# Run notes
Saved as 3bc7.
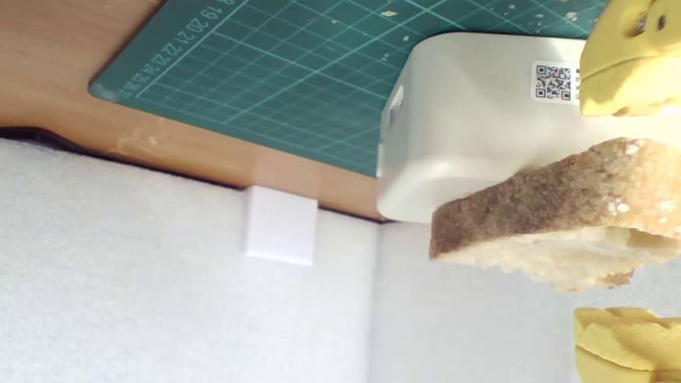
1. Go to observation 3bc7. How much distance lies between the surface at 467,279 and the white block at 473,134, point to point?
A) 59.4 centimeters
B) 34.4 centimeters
B
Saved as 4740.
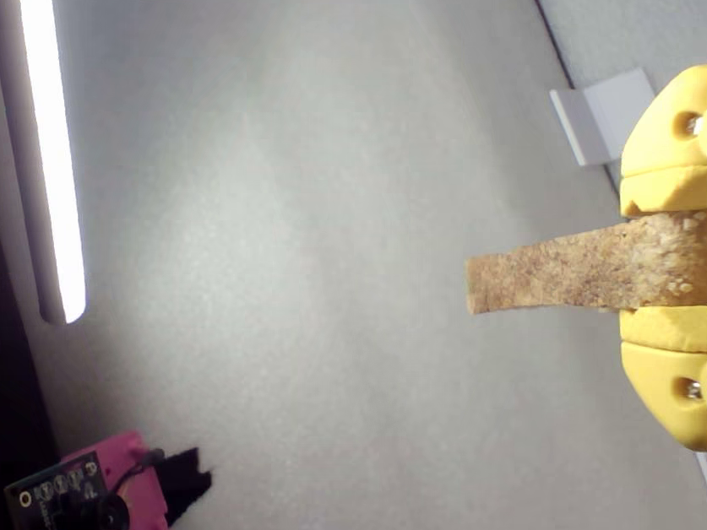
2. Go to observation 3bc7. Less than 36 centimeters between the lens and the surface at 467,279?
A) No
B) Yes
A
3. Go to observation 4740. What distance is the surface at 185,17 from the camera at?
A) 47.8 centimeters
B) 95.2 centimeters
A
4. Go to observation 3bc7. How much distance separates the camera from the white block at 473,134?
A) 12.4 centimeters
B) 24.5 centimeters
B
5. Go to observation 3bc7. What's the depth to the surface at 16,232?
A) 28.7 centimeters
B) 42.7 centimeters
B
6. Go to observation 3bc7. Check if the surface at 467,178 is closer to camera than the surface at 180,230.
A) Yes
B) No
A
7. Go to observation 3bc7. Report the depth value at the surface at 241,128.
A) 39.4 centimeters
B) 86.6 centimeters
A
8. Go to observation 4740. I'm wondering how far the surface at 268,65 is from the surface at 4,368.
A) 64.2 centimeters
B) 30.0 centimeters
B
